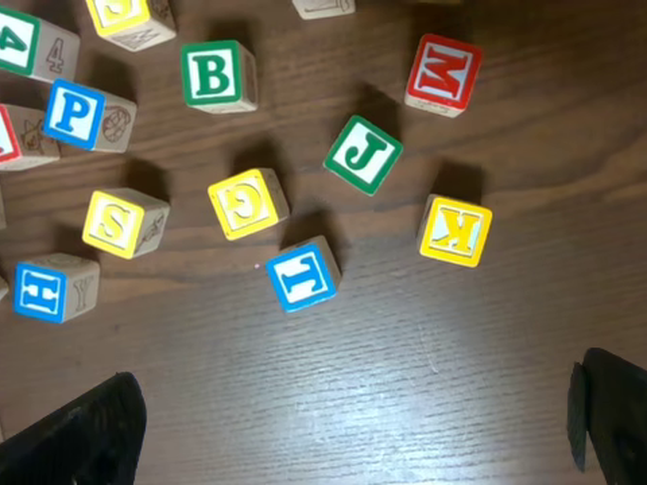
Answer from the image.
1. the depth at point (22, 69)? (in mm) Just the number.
235
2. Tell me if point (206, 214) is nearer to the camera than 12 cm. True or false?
False
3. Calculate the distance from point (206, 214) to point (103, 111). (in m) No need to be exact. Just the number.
0.08
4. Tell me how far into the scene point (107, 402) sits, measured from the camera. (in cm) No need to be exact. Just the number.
9
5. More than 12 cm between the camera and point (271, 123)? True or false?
True
